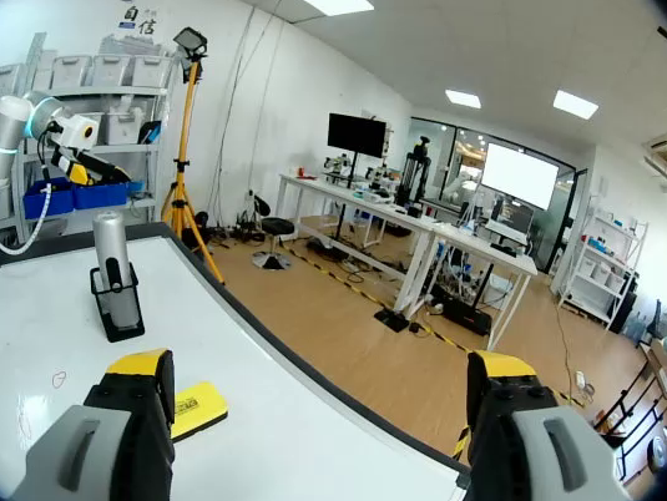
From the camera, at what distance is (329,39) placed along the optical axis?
8.842ft

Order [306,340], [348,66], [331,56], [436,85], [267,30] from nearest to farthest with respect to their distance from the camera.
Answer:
[306,340]
[267,30]
[331,56]
[348,66]
[436,85]

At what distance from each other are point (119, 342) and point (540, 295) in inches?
173.66

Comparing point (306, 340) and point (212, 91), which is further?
point (212, 91)

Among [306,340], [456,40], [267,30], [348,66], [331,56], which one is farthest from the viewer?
[348,66]

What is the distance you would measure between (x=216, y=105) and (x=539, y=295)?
4839 mm

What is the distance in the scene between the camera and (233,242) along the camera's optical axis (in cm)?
257.4

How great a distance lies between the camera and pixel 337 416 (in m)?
0.300

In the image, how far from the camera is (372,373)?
1.372 meters

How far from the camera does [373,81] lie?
154.74 inches

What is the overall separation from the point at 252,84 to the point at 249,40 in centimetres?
53.3

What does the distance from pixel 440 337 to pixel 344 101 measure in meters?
3.499

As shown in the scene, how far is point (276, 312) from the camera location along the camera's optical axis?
1707mm

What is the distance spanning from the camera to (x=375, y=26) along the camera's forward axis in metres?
2.158

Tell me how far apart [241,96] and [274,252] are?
1709 millimetres

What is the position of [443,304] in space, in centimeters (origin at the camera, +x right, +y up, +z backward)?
(99.0, -49.1, -219.4)

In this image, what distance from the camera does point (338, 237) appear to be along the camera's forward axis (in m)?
2.965

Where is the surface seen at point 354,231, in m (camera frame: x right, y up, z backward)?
(0.301, 0.273, -3.717)

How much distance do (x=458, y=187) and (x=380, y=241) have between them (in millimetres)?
1371

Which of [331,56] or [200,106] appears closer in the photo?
[200,106]

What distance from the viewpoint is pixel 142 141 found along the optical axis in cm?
141.1

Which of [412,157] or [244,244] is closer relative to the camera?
[244,244]

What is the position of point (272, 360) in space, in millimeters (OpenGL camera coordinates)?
(-92, -170, -371)
